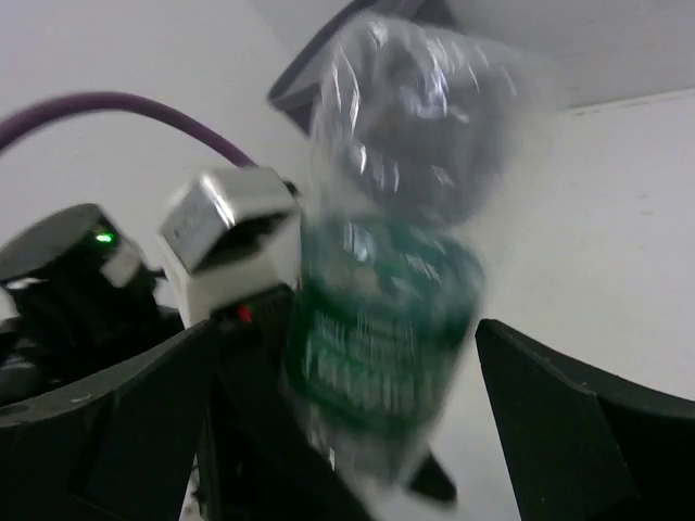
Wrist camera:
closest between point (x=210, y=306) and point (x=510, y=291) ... point (x=210, y=306)
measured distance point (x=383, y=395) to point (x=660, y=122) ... 58.2cm
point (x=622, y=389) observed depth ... 8.4cm
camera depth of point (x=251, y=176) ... 17.6cm
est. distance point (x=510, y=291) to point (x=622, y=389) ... 45.1cm
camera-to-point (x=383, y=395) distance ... 14.7cm
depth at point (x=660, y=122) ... 53.0cm
